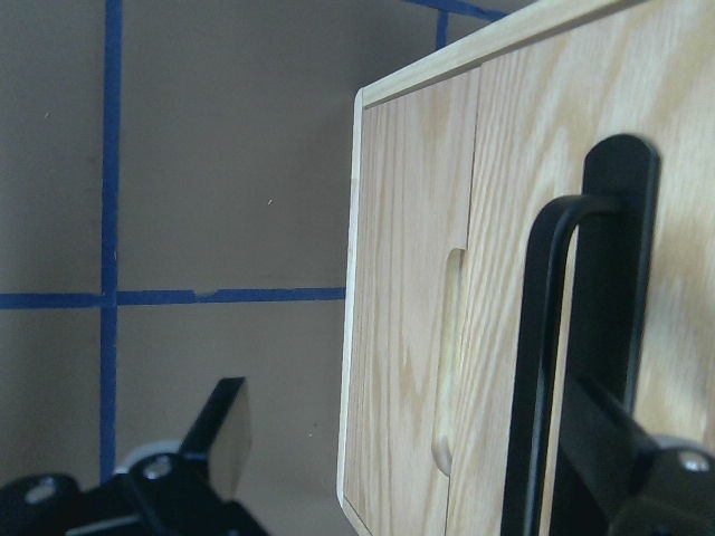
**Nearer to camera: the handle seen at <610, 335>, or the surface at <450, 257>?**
The handle seen at <610, 335> is nearer.

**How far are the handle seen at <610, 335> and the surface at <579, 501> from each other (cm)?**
It's about 5.9 cm.

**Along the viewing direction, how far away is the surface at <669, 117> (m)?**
It's about 0.161 m away.

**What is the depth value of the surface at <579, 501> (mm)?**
Somewhere near 177 mm.

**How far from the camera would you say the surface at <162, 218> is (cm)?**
35.2 cm, roughly.

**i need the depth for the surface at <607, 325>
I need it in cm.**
17.0 cm from the camera.

